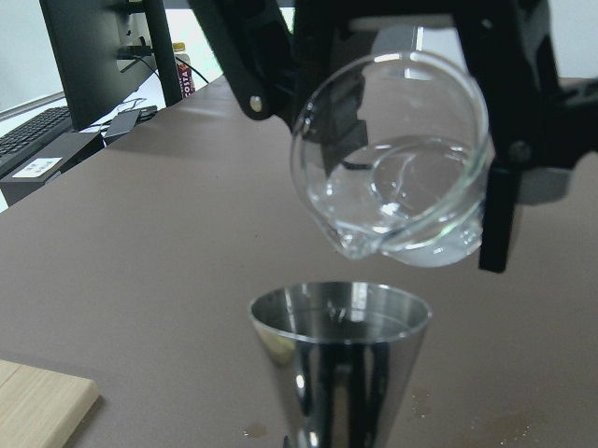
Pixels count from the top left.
To grasp the cup at (391,148), the gripper must open about 0.05 metres.
